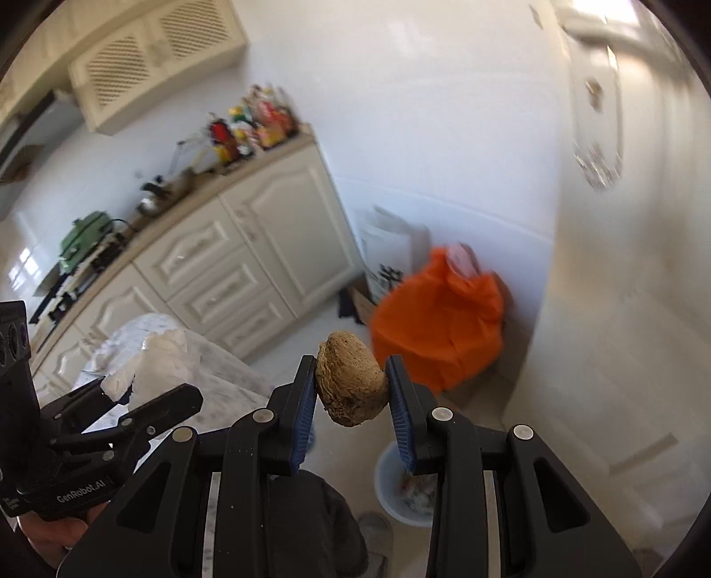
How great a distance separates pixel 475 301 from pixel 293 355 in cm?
86.8

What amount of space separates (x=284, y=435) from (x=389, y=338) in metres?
0.596

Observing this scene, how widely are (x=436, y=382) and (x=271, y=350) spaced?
0.880m

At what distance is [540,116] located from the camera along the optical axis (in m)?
0.281

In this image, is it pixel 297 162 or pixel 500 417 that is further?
pixel 297 162

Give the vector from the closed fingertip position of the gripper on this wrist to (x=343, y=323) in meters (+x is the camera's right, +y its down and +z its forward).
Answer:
(-0.028, 0.106, 1.137)

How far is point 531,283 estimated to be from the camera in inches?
20.27

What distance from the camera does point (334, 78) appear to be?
23.59 inches

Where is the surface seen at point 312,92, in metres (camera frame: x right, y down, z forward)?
(-0.120, -0.656, 0.726)

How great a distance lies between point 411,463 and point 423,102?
60.5 cm

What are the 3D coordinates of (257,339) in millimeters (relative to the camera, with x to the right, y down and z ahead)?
(-416, 214, 1196)

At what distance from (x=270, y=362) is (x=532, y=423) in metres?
1.093

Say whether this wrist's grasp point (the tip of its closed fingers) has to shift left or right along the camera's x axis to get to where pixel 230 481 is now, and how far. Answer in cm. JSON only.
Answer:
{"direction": "left", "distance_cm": 2.9}

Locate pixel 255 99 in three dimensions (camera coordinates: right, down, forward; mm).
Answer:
(-354, -730, 810)

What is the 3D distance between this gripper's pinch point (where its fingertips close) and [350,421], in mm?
30

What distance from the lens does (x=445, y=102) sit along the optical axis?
41.5 centimetres

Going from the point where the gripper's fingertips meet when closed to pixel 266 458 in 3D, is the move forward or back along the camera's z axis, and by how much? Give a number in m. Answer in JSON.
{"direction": "back", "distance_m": 0.065}

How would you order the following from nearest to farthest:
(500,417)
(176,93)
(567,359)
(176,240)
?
(567,359), (500,417), (176,240), (176,93)

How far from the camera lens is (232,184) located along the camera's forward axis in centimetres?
84.6

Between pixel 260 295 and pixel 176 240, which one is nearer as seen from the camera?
pixel 176 240

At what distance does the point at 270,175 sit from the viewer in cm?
90.6

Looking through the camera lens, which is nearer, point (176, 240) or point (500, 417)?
point (500, 417)

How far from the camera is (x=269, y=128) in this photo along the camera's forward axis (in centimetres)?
87.2

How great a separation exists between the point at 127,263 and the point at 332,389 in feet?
3.322

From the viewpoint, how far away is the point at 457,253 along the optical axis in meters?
0.634

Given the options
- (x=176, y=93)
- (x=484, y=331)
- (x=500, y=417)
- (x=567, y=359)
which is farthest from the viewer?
(x=176, y=93)

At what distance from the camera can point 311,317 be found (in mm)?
1332
